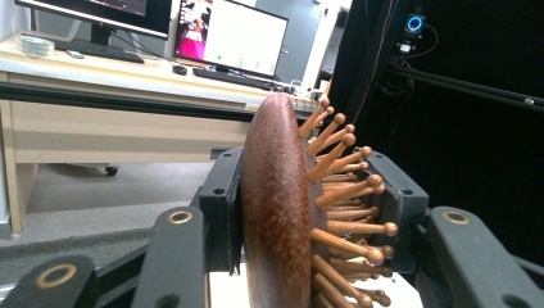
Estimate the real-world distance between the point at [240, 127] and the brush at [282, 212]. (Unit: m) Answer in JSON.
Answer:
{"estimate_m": 1.436}
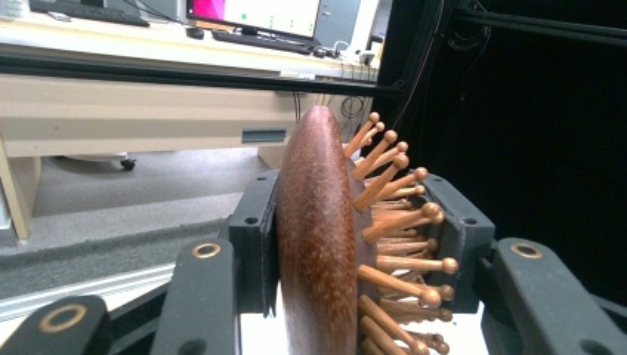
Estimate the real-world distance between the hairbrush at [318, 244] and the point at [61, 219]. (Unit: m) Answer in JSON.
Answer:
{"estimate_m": 1.572}
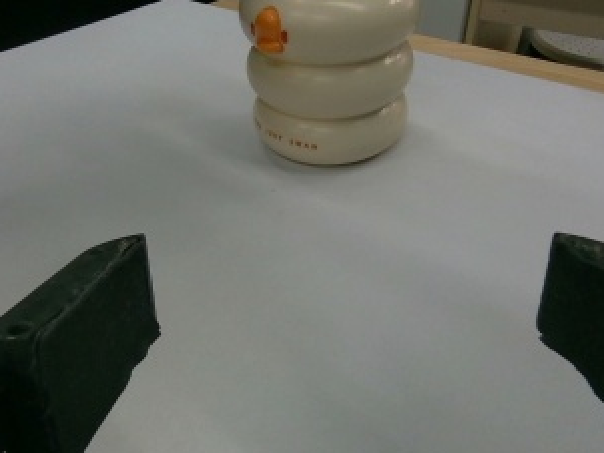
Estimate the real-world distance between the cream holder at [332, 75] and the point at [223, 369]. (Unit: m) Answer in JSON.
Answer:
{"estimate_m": 0.160}
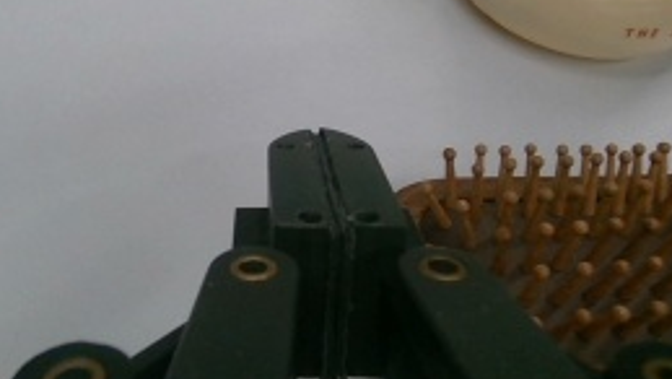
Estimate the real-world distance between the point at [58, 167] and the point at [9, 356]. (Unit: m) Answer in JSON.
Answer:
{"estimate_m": 0.056}
